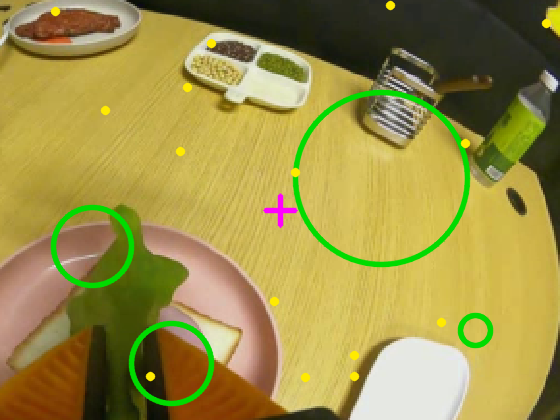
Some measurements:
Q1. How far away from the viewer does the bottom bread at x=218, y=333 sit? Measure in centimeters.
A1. 21.2

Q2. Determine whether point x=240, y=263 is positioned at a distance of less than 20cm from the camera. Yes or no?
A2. no

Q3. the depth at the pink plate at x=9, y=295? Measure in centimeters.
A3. 17.7

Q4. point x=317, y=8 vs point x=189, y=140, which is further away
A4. point x=317, y=8

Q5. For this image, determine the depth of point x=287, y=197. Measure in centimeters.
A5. 33.8

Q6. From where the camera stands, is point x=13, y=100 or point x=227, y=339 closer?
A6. point x=227, y=339

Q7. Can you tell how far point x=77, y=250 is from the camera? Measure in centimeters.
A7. 21.5

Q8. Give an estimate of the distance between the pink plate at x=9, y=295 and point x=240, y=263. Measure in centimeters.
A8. 16.9

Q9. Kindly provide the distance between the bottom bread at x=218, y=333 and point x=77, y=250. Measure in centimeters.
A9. 11.4

